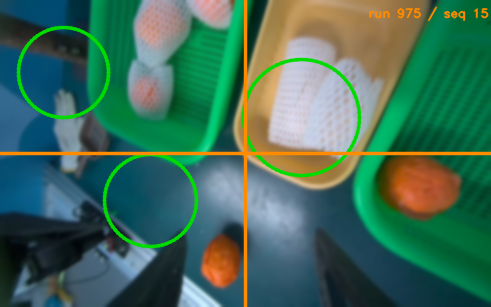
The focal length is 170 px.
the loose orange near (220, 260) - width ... 6.6 cm.
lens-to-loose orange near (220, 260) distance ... 29.7 cm.
